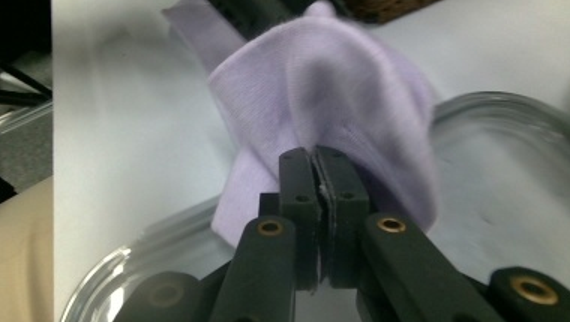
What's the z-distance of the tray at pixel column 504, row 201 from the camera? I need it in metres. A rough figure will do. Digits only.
0.11
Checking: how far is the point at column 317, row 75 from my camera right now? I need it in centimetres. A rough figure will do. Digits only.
10
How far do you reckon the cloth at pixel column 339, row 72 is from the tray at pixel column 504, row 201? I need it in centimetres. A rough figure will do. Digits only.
8
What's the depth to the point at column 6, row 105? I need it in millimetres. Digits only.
1237
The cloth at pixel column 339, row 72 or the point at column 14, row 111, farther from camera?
point at column 14, row 111
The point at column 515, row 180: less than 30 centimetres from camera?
yes
